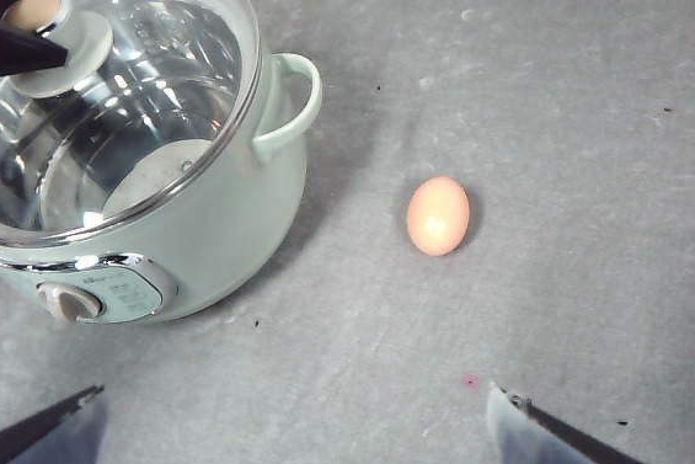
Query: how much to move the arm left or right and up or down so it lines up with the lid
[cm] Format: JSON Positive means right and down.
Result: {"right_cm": -20.8, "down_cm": -1.3}
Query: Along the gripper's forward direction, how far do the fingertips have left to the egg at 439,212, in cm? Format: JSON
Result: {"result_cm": 25.8}
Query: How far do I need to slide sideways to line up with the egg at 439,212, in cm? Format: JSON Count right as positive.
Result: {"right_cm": 8.8}
